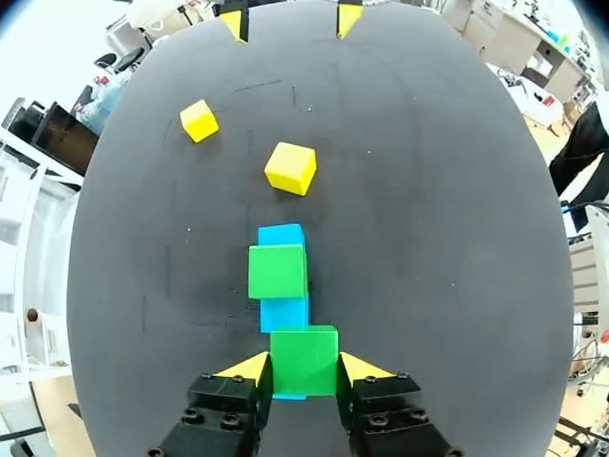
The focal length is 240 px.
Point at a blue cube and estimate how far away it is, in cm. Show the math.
Position in the image: (286, 311)
Opposite edges: (260, 316), (308, 314)
Apparent size = sqrt((308 - 260)**2 + (316 - 314)**2) = 48 px
Physical size ~ 3.2 cm
Depth = focal length * physical size / apparent size = 240 * 3.2 / 48 = 16.0 cm
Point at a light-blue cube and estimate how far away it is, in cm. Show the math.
Position in the image: (273, 235)
Opposite edges: (259, 233), (303, 234)
Apparent size = sqrt((303 - 259)**2 + (234 - 233)**2) = 44 px
Physical size ~ 3.1 cm
Depth = focal length * physical size / apparent size = 240 * 3.1 / 44 = 16.9 cm
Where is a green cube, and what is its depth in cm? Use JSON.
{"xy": [304, 353], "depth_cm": 10.9}
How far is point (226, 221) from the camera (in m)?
0.202
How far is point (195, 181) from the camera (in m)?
0.214
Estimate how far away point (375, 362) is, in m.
0.171
